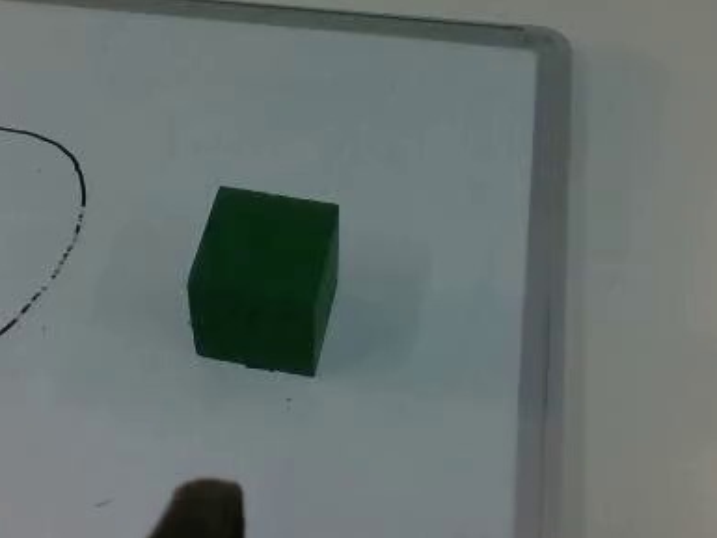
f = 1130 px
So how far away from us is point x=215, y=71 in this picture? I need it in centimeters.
Relative to the camera, point x=215, y=71 sits at a depth of 55.5 cm.
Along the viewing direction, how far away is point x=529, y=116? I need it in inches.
The distance between the lens and point x=529, y=116 is 21.1 in.
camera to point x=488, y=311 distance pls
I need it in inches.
Point x=488, y=311 appears at a camera distance of 18.1 in.
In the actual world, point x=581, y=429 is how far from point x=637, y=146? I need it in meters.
The distance separating point x=581, y=429 and point x=637, y=146 is roughly 0.159 m.
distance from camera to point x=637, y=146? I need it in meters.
Measured from the camera, point x=637, y=146 is 0.528 m away.
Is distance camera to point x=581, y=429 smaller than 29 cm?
No
